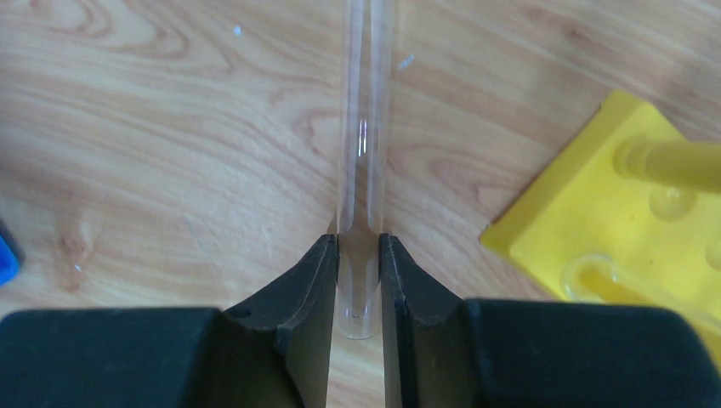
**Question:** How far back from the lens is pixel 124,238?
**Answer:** The camera is 151 mm from pixel 124,238.

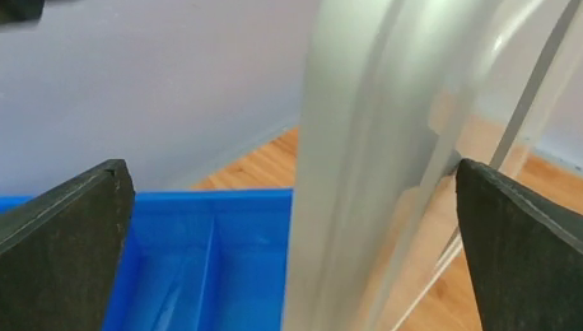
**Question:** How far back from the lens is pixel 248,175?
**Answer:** The camera is 667 mm from pixel 248,175.

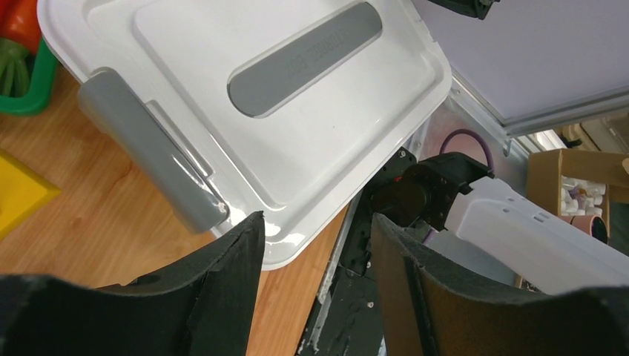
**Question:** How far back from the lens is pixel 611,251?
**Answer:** The camera is 262 mm from pixel 611,251.

